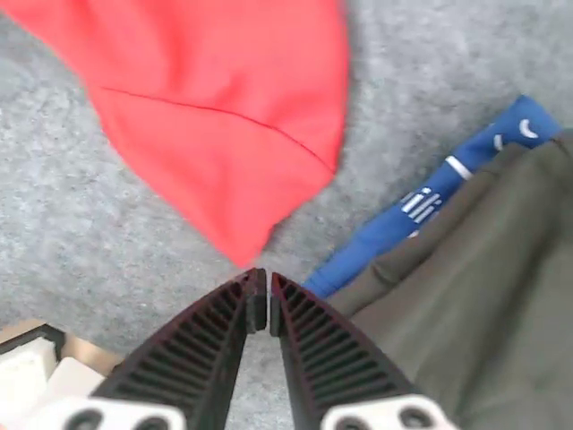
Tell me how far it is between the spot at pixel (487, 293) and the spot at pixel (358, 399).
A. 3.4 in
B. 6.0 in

B. 6.0 in

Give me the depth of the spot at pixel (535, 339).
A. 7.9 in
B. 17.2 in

A. 7.9 in

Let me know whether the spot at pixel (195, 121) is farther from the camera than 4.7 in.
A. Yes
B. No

A. Yes

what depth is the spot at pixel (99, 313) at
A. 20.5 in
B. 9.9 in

B. 9.9 in

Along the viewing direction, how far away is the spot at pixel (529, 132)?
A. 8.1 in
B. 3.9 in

A. 8.1 in

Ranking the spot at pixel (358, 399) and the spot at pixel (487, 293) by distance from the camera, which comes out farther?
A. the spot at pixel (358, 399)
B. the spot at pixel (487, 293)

B. the spot at pixel (487, 293)

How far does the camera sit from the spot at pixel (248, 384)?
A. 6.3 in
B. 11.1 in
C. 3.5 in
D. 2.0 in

B. 11.1 in

